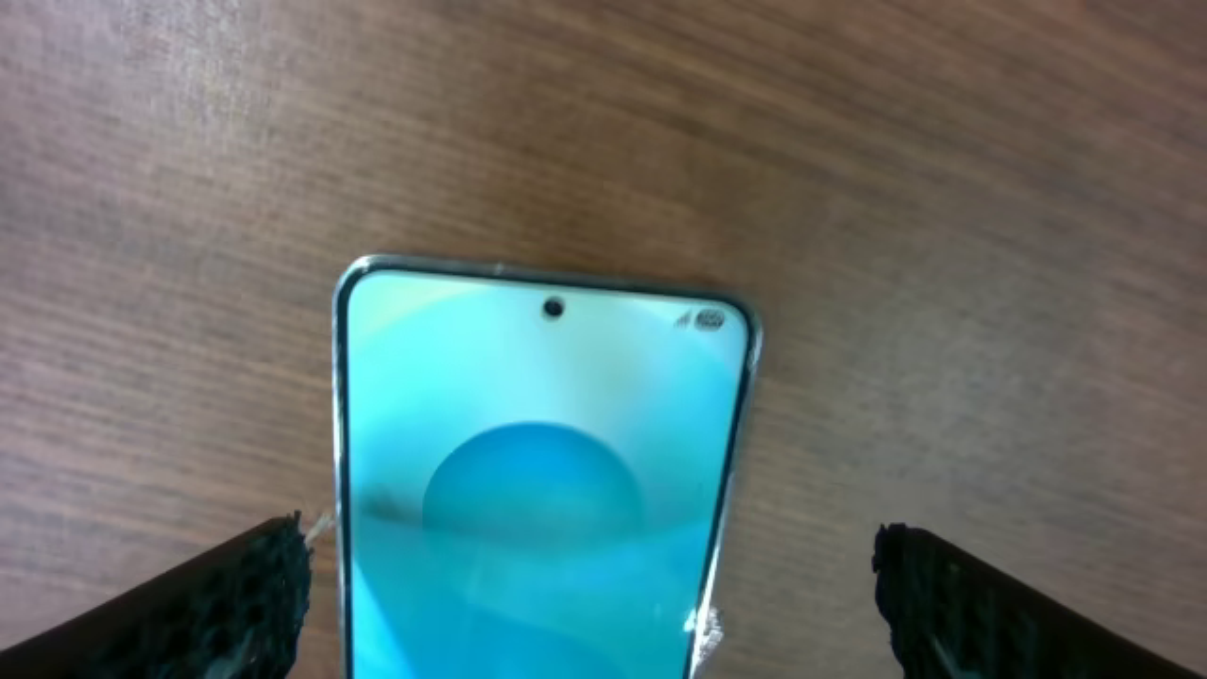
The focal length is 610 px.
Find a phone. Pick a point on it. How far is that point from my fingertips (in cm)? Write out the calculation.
Where the fingertips would meet: at (598, 557), depth ≈ 9.5 cm
Phone: at (542, 389), depth ≈ 10.5 cm
Ahead = object depth - fingertip depth = 10.5 - 9.5 = 1.0 cm
Right of the fingertips ≈ -1.0 cm
Down from the fingertips ≈ -2.5 cm
Distance = sqrt(ahead^2 + right^2 + down^2) = sqrt(1.0^2 + (-1.0)^2 + (-2.5)^2) = 2.9 cm
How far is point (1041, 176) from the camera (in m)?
0.111
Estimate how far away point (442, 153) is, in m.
0.101
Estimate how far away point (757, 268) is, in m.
0.111
